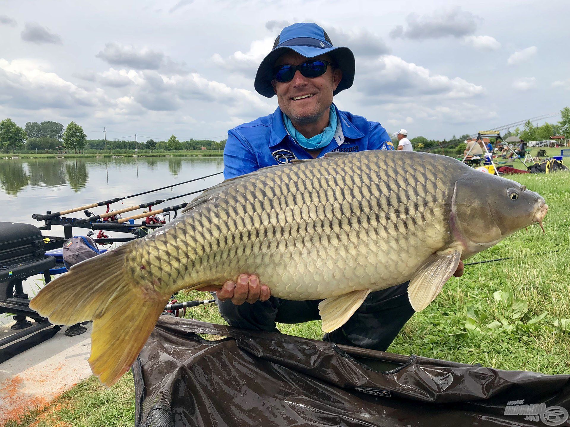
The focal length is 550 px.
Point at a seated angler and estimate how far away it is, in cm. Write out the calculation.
Pixel: (307, 137)
Endpoints: (296, 25), (325, 337)
Span in the image = √((325 − 296)² + (337 − 25)²) = 313 px
Physical span ≈ 71.4 cm
Distance from the camera = focal length × physical span / span in the image = 550 × 71.4 / 313 = 125.5 cm
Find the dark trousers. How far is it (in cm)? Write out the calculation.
Pixel: (352, 333)
Endpoints: (221, 312), (408, 318)
Span in the image = √((408 − 221)² + (318 − 312)²) = 187 px
Physical span ≈ 40.0 cm
Distance from the camera = focal length × physical span / span in the image = 550 × 40.0 / 187 = 117.6 cm
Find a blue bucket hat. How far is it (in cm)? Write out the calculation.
Pixel: (308, 49)
Endpoints: (261, 61), (351, 51)
Span in the image = √((351 − 261)² + (61 − 51)²) = 91 px
Physical span ≈ 21.0 cm
Distance from the camera = focal length × physical span / span in the image = 550 × 21.0 / 91 = 126.9 cm
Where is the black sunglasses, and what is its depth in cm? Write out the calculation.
Pixel: (303, 68)
Endpoints: (273, 74), (334, 64)
Span in the image = √((334 − 273)² + (74 − 64)²) = 62 px
Physical span ≈ 13.9 cm
Distance from the camera = focal length × physical span / span in the image = 550 × 13.9 / 62 = 123.3 cm
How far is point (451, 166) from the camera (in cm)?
95.3
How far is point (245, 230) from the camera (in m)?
0.93
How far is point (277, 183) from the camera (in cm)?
94.3
